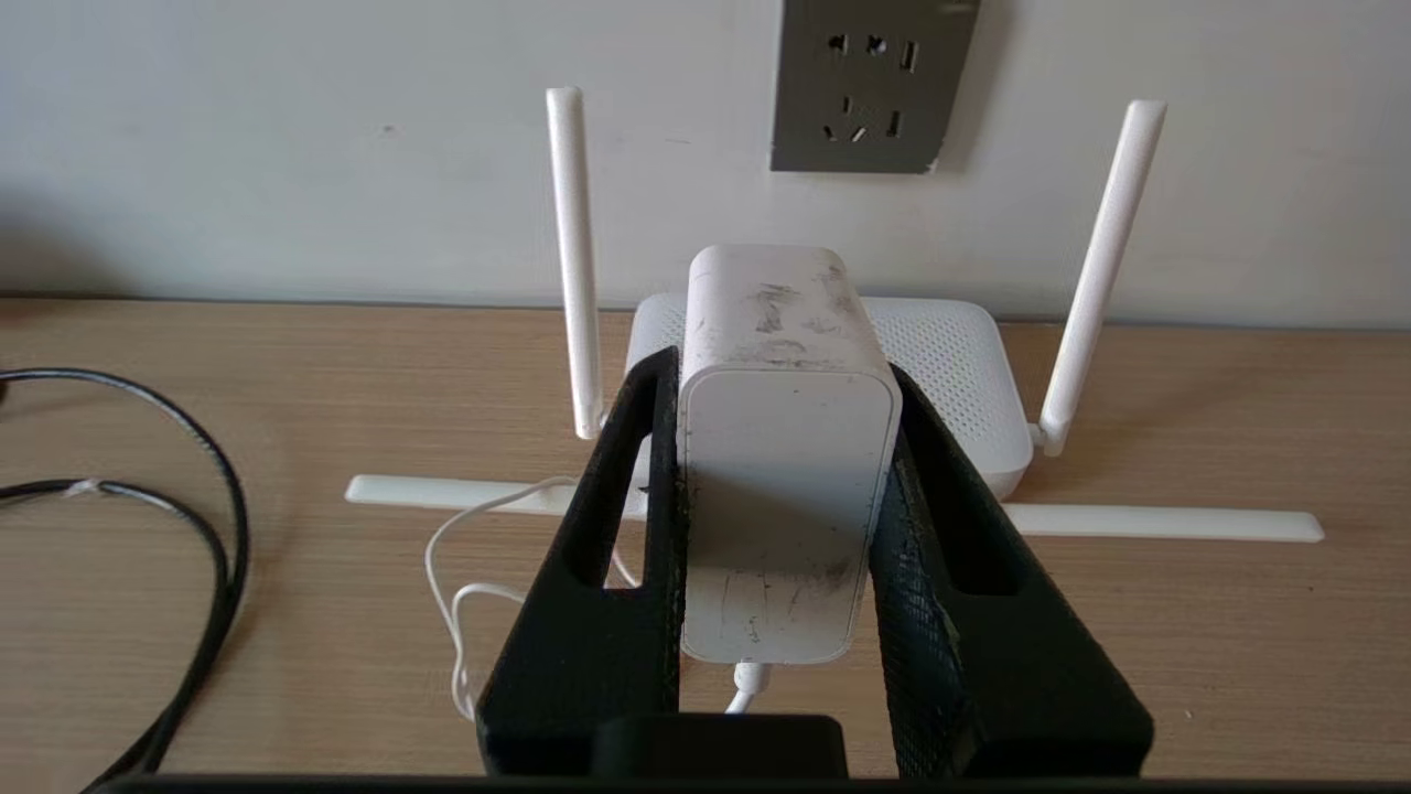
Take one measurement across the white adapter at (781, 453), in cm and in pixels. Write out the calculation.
Physical size: about 2.9 cm
Endpoints: (678, 452), (890, 455)
Size in the image = sqrt((890 - 678)^2 + (455 - 452)^2) = 212 px
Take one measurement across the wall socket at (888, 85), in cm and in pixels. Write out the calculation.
Physical size: about 7.8 cm
Endpoints: (777, 83), (957, 87)
Size in the image = sqrt((957 - 777)^2 + (87 - 83)^2) = 180 px
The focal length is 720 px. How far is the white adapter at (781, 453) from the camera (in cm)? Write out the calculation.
Distance = focal length * physical size / size in the image = 720 * 2.9 / 212 = 9.8 cm
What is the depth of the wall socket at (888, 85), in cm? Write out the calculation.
Distance = focal length * physical size / size in the image = 720 * 7.8 / 180 = 31.2 cm
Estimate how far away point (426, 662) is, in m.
0.307
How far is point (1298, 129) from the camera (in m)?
0.366
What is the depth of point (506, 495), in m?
0.329
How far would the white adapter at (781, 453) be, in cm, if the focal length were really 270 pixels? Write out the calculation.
Distance = focal length * physical size / size in the image = 270 * 2.9 / 212 = 3.7 cm
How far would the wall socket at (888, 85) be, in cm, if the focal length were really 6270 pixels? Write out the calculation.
Distance = focal length * physical size / size in the image = 6270 * 7.8 / 180 = 271.7 cm
